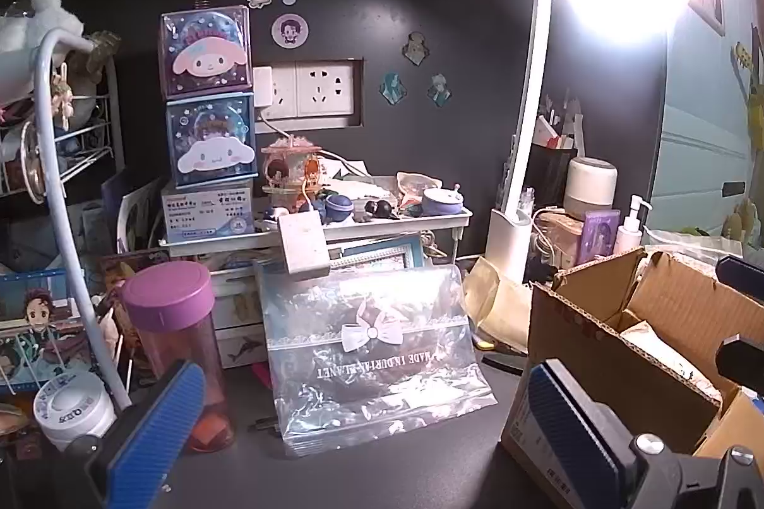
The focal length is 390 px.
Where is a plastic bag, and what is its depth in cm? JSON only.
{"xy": [375, 347], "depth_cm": 37.7}
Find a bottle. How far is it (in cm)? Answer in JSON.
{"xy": [179, 327], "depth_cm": 24.2}
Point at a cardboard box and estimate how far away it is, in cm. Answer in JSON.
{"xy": [615, 359], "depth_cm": 18.0}
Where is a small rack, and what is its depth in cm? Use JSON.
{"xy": [399, 217], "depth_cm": 42.0}
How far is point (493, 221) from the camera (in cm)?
51.8
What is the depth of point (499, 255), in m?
0.516
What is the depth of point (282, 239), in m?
0.346
